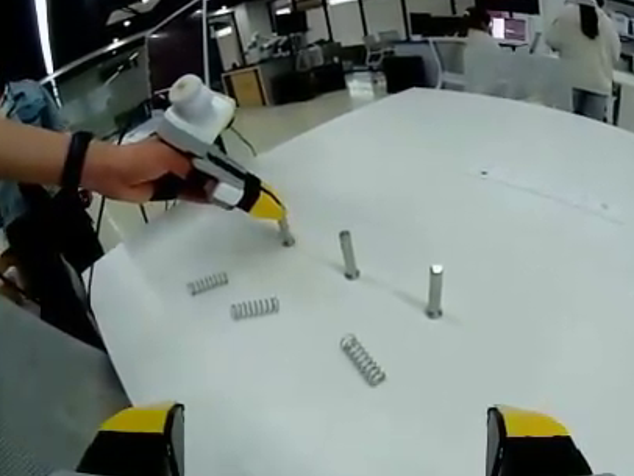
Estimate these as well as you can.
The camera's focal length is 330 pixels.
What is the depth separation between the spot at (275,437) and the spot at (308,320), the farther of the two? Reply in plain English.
The spot at (308,320) is more remote from the camera than the spot at (275,437) by 9.6cm.
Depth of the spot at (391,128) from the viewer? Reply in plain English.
The range from the camera to the spot at (391,128) is 74.8cm.
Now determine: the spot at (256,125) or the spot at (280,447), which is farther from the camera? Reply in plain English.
Of the two, the spot at (256,125) and the spot at (280,447), the farther is the spot at (256,125).
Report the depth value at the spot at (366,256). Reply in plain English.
From the lens, the spot at (366,256) is about 38.2cm away.
